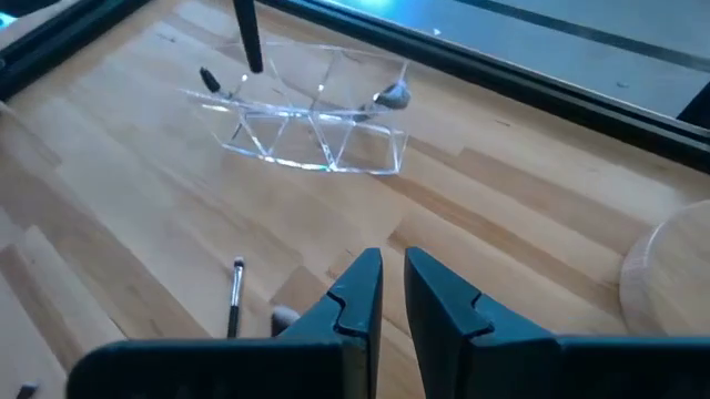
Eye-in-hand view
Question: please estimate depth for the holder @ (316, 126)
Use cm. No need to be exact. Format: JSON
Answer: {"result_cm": 35}

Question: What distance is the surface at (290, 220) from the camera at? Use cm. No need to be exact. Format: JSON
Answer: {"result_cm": 30}

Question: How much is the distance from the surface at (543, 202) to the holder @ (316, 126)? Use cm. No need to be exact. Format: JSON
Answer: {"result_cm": 21}

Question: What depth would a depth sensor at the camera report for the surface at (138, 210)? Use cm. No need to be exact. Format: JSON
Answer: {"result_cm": 33}

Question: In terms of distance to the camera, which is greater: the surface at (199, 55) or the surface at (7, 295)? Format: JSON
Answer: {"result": "surface at (199, 55)"}

